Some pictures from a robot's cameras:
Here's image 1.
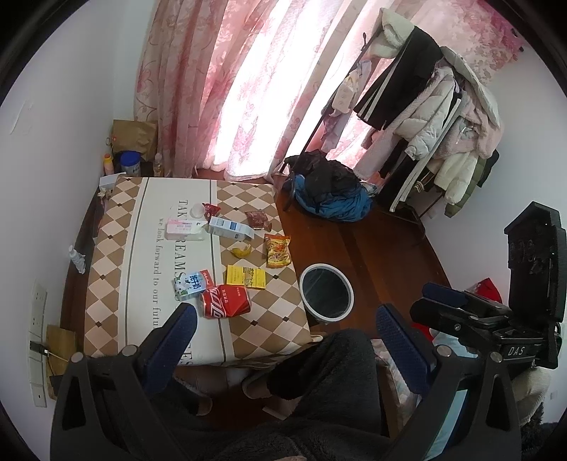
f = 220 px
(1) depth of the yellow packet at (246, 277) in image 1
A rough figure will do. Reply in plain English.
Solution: Relative to the camera, the yellow packet at (246, 277) in image 1 sits at a depth of 21 in.
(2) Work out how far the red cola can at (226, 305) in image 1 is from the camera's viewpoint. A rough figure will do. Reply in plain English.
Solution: The red cola can at (226, 305) in image 1 appears at a camera distance of 18 in.
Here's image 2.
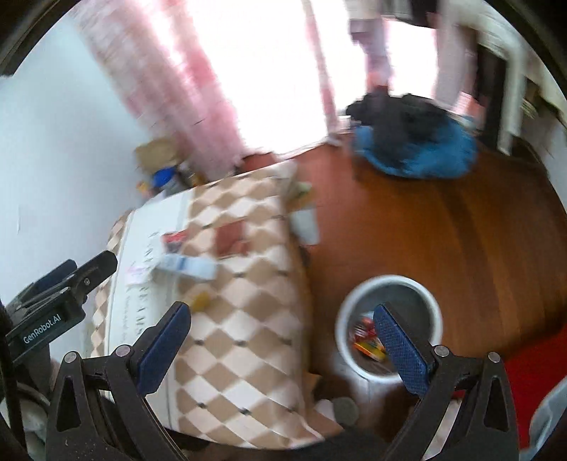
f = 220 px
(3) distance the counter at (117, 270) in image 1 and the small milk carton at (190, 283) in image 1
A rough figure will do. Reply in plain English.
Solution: The straight-line distance between the counter at (117, 270) in image 1 and the small milk carton at (190, 283) in image 1 is 8 in.
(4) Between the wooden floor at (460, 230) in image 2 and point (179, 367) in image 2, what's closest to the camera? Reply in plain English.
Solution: Between the wooden floor at (460, 230) in image 2 and point (179, 367) in image 2, the one closer to the camera is point (179, 367) in image 2.
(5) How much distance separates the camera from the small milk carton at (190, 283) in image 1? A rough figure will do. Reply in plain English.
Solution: From the lens, the small milk carton at (190, 283) in image 1 is about 18 in away.
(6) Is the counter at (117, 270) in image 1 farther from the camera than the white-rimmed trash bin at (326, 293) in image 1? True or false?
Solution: False.
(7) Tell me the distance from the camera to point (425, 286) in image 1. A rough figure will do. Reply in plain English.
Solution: Point (425, 286) in image 1 has a depth from the camera of 8 in.
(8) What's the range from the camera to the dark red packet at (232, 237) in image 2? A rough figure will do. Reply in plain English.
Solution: Judging by eye, the dark red packet at (232, 237) in image 2 is 16 in from the camera.
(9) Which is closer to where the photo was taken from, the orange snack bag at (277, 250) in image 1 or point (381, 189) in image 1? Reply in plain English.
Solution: Weighing the orange snack bag at (277, 250) in image 1 against point (381, 189) in image 1 for camera distance, the nearer is the orange snack bag at (277, 250) in image 1.
